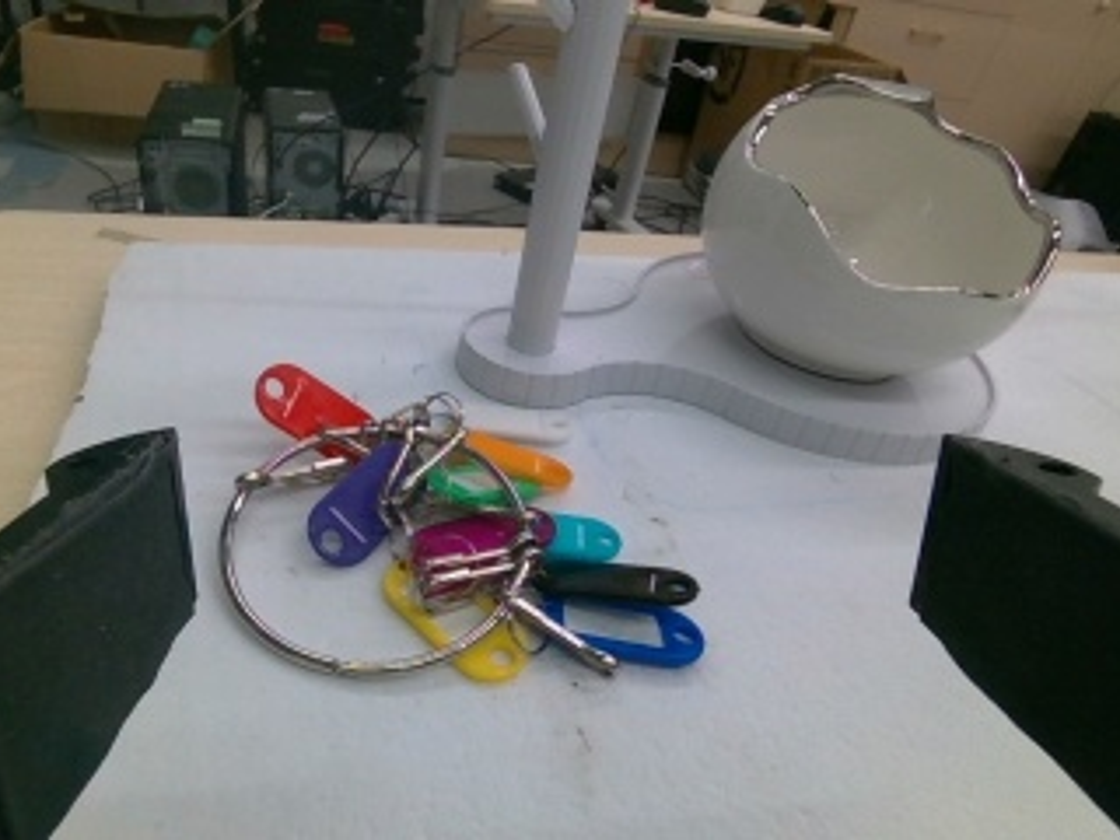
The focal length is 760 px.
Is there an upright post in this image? Yes
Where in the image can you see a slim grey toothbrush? Slim grey toothbrush not visible
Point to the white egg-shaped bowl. <873, 246>
